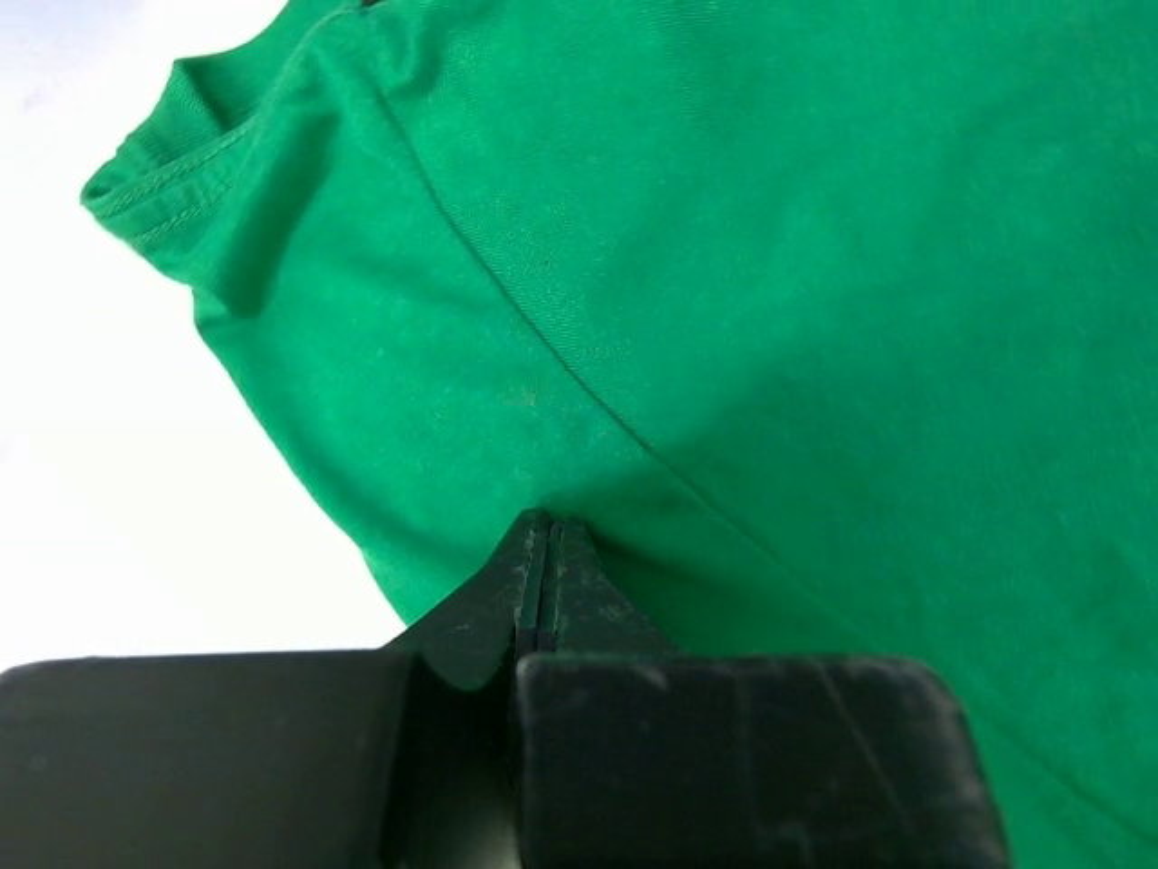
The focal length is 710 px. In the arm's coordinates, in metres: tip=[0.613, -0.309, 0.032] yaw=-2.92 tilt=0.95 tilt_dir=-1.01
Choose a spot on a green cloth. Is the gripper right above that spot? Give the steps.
Green cloth: at (724, 272)
Spot straight below the gripper: (556, 521)
Offset right in the image: about 0.037 m
Offset up in the image: about 0.048 m
Image right, in the arm's axes = (cos(yaw), sin(yaw)) = (cos(-2.92), sin(-2.92)) = (-0.976, -0.220)
Image up, in the arm's axes = (-sin(yaw), cos(yaw)) = (0.220, -0.976)
Move = offset right * image right + offset up * image up = 0.037 * (-0.976, -0.220) + 0.048 * (0.220, -0.976) = (-0.026, -0.055) m
Target = tip + move = (0.613, -0.309) + (-0.026, -0.055) = (0.587, -0.364) m
Distance to move = sqrt((-0.026)^2 + (-0.055)^2) = 0.061 m
Lined up (within 0.02 m)? 0.061 >= 0.02, so no
